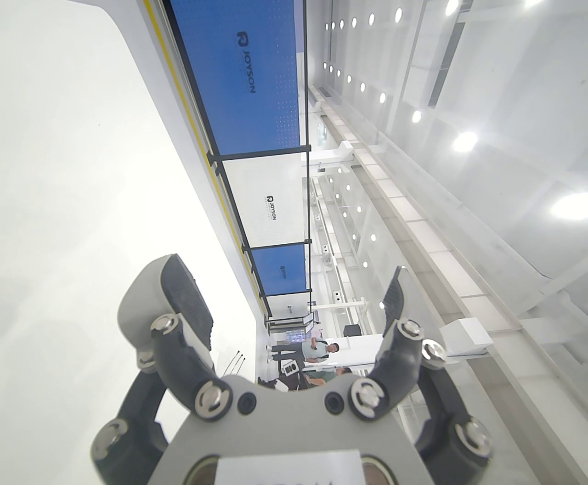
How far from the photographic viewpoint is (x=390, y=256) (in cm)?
427.8

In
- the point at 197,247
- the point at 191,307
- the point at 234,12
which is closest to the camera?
the point at 191,307

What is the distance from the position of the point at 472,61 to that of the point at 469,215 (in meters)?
1.817

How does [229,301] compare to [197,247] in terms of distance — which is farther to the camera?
[229,301]

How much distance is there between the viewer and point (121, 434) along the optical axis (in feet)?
0.201

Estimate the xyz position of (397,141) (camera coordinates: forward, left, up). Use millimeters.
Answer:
(3894, -2036, 2010)

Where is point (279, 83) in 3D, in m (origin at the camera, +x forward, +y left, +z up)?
(1.748, 0.062, 1.388)

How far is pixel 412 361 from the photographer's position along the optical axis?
0.225 feet

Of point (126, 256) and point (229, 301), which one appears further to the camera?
point (229, 301)

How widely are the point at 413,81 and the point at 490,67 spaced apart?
4.320ft

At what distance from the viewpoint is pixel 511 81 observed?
76.32 inches

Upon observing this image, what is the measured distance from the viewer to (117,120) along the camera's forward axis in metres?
0.273

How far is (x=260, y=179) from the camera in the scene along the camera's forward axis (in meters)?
2.281

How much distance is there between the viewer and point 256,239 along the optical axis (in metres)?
2.789

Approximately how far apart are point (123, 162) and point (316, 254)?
5.314 meters

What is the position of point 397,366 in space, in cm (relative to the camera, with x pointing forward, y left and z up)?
(6.7, -3.5, -3.7)

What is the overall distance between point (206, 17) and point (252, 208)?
1.608 m

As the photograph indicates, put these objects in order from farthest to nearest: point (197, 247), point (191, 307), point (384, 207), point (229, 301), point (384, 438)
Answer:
point (384, 207)
point (229, 301)
point (197, 247)
point (191, 307)
point (384, 438)

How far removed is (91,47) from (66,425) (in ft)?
1.330

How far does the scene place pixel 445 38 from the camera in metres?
2.550

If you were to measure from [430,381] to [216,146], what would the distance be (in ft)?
7.943

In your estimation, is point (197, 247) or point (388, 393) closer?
point (388, 393)

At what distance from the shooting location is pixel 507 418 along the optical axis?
2.244m
